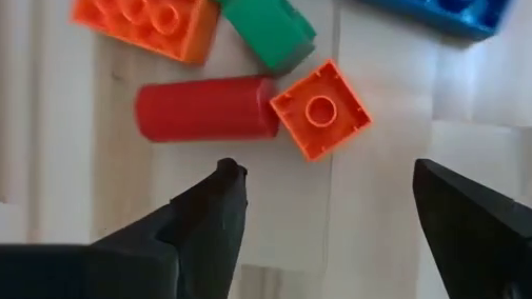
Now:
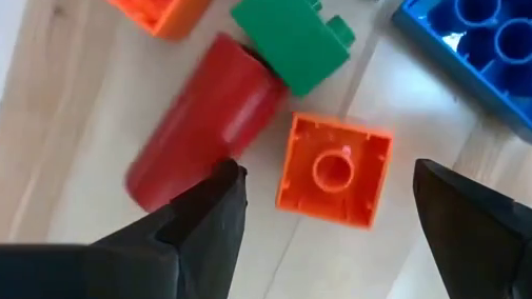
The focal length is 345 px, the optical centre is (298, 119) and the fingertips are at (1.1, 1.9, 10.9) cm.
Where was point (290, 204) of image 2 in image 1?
[317, 152]
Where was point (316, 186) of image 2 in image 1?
[320, 128]
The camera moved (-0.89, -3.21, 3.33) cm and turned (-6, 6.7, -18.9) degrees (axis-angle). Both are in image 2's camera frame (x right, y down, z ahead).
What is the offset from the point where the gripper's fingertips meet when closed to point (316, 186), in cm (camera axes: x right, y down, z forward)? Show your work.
Same point in image 1: (320, 128)
Lens distortion: small
With the camera's turn undone = (320, 128) rotated by (6, -6.7, 18.9) degrees = (282, 92)
Shift in y = 92 - 186 = -94 px
Pixels from centre = 92 - 119 = -27 px
Depth = (focal length · move down - pixels from centre · move ahead) / shift = (345 · (-3.21) - (-27) · 3.33) / (-94) = (-1107.45 - (-89.91)) / (-94) = -1017.54 / (-94) = 10.8 cm
Right of the camera = (x - centre x) · depth / focal length = (316 - 298) · 10.8 / 345 = 0.6 cm
Down from the camera = (y - centre y) · depth / focal length = (186 - 119) · 10.8 / 345 = 2.1 cm
Offset = (right, down, depth) - fingertips = (0.6, 2.1, 10.8) - (1.1, 1.9, 10.9) = (-0.5, 0.2, -0.1) cm
Between the fingers? yes
